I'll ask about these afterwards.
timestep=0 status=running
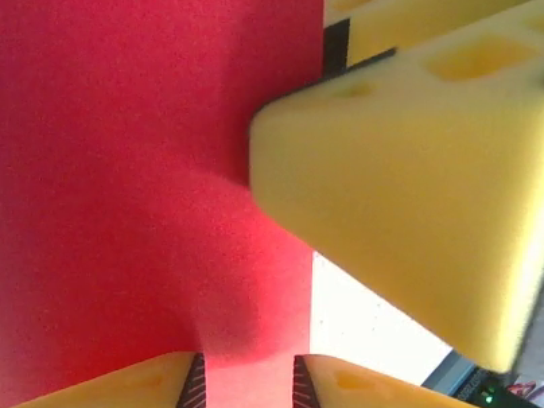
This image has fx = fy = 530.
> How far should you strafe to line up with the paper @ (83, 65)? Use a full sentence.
For the fingers to line up with the paper @ (83, 65), the hand should shift 0.02 m to the left.
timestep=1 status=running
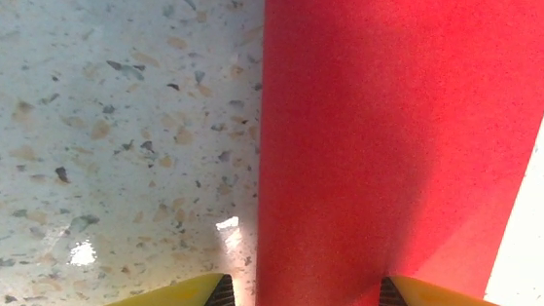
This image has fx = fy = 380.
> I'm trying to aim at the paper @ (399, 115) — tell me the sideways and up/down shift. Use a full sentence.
The planar move that aligns the end effector with the paper @ (399, 115) is 0.02 m to the right and 0.05 m up.
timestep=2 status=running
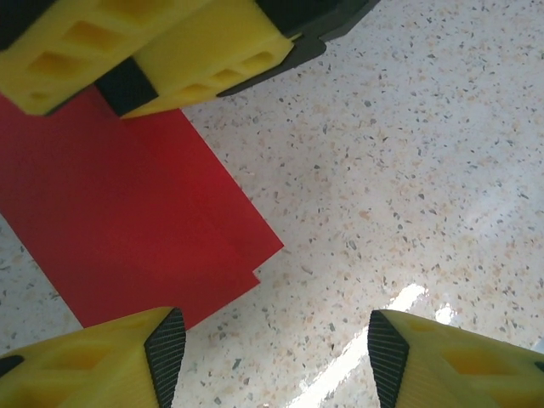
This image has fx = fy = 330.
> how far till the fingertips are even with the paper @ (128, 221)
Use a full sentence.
The paper @ (128, 221) lies ahead of the gripper tips, along the gripper axis, by 0.07 m.
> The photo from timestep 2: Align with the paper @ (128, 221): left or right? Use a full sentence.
Aligning the TCP with the paper @ (128, 221) requires a shift to the left.
